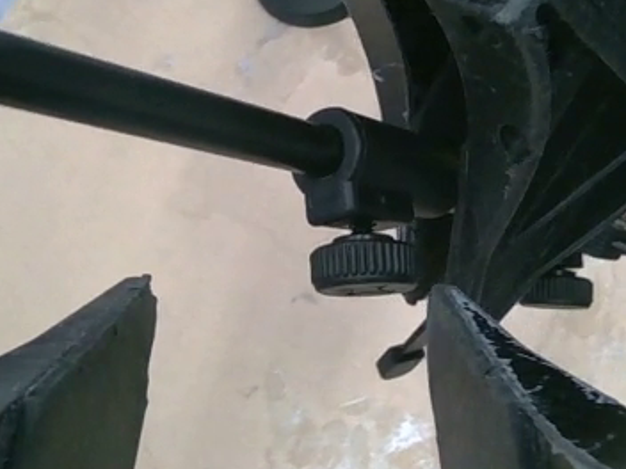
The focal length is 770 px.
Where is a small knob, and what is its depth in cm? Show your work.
Pixel: (365, 263)
Edge pixels: (312, 264), (417, 264)
Size in pixels = 417 - 312 = 105 px
Real size ~ 2.1 cm
Distance from the camera = focal length * real size / size in pixels = 770 * 2.1 / 105 = 15.4 cm
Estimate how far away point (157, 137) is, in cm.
12.2
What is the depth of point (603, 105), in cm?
16.5
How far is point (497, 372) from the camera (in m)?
0.097
